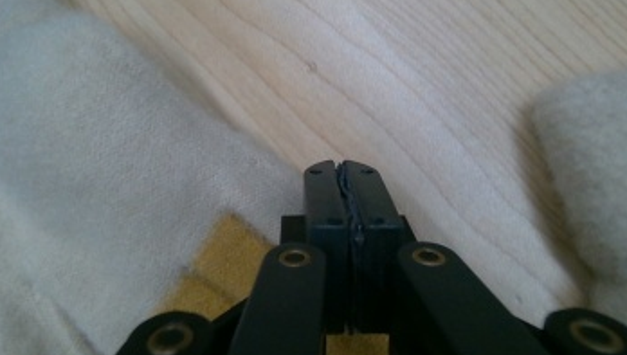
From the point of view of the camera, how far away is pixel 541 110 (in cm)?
11.5

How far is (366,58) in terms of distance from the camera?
12.7 centimetres

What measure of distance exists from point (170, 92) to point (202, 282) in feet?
0.197

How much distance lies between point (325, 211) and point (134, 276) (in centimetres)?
5.0

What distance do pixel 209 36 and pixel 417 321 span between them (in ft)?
0.367

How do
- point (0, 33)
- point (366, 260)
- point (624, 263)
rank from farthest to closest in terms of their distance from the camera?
point (0, 33), point (624, 263), point (366, 260)

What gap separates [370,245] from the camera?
2.99 inches

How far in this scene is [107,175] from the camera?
0.112m

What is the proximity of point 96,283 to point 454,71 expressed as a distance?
0.391 feet

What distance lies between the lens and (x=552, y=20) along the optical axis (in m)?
0.125

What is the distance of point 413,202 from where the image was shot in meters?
0.117

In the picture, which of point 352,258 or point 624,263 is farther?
point 624,263

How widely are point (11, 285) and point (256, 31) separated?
0.110 metres

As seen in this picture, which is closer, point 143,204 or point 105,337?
point 105,337

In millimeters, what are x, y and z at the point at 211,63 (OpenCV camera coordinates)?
(-34, -38, 130)

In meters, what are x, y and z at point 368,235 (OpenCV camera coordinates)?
(0.010, 0.011, 0.076)

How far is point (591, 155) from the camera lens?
10.2 cm

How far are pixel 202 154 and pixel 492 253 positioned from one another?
0.085m

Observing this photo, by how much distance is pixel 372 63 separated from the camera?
12.6 centimetres

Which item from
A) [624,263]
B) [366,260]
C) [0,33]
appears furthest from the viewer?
[0,33]

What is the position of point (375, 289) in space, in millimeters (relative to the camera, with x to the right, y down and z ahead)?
(12, 22, 77)

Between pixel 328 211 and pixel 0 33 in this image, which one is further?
pixel 0 33

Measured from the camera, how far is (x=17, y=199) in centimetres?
11.6
